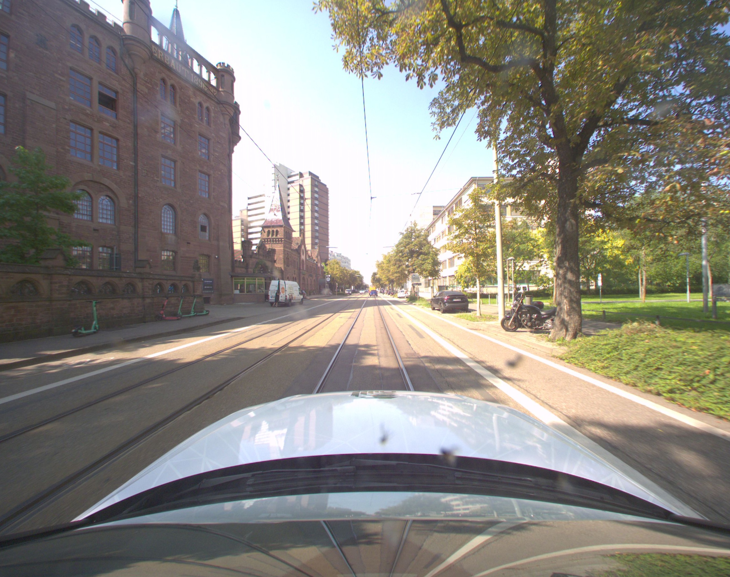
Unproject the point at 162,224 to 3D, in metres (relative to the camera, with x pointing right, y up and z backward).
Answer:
(-16.87, 4.97, -22.18)

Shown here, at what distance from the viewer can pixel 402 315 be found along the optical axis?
16.8 m

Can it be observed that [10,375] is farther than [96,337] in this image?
No

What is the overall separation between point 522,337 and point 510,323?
1.08 m

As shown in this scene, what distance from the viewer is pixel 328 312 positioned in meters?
19.0

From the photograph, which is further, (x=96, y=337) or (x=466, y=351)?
(x=96, y=337)

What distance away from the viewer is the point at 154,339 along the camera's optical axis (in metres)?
9.78

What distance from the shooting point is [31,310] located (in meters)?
8.37

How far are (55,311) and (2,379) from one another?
17.0 feet

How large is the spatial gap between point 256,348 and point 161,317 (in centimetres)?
909

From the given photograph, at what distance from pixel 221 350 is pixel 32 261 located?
8871 millimetres

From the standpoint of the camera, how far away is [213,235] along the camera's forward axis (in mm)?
25921

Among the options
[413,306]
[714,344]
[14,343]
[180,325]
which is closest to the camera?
[714,344]

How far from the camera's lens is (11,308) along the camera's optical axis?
7.91 metres

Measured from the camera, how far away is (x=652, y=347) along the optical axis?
15.7 feet

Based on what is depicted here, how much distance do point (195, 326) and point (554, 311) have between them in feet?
45.7

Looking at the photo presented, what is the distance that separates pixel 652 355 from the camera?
4.62 m

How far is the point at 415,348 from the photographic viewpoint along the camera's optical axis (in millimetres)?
7231

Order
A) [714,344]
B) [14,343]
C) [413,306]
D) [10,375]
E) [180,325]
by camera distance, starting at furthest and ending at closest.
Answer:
1. [413,306]
2. [180,325]
3. [14,343]
4. [10,375]
5. [714,344]

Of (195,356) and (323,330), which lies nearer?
(195,356)

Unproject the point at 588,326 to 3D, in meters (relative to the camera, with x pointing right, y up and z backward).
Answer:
(8.35, -1.52, -10.46)

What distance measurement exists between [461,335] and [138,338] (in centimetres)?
1094

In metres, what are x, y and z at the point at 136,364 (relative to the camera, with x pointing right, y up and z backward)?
(-5.08, -1.67, -5.94)
